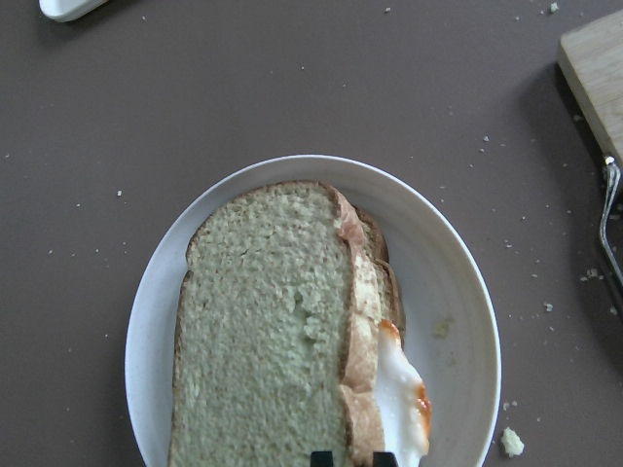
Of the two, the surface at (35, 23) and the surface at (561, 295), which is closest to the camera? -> the surface at (561, 295)
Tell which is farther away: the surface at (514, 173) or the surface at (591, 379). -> the surface at (514, 173)
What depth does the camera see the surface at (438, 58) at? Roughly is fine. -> about 25cm
